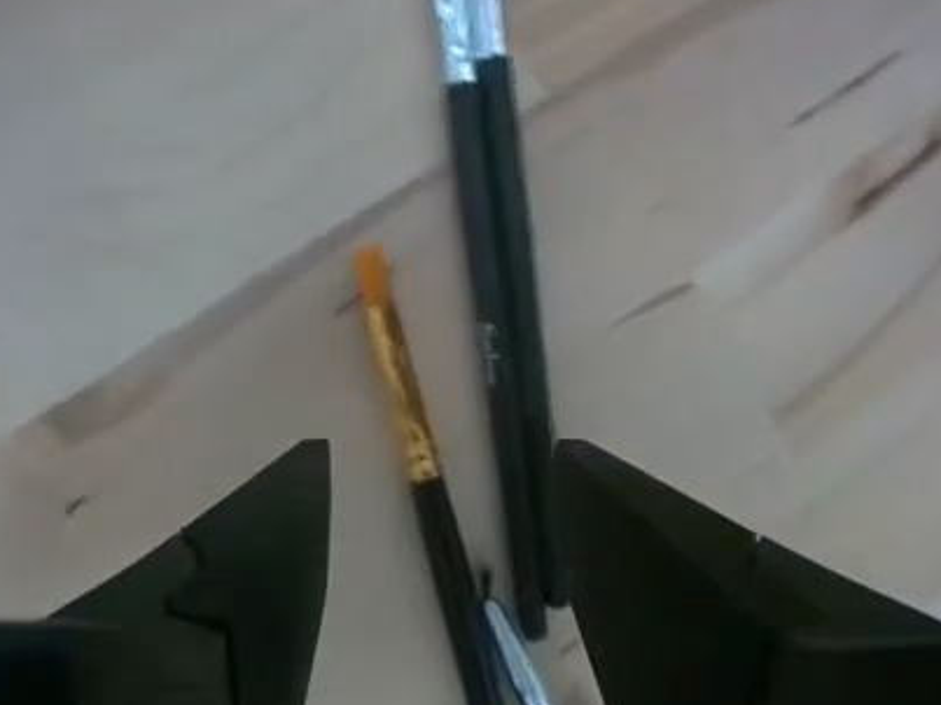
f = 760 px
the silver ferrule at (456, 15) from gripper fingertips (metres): 0.087
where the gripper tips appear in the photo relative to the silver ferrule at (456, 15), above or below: below
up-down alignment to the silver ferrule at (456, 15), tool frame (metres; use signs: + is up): 0.065
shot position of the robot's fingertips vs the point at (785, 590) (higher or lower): higher
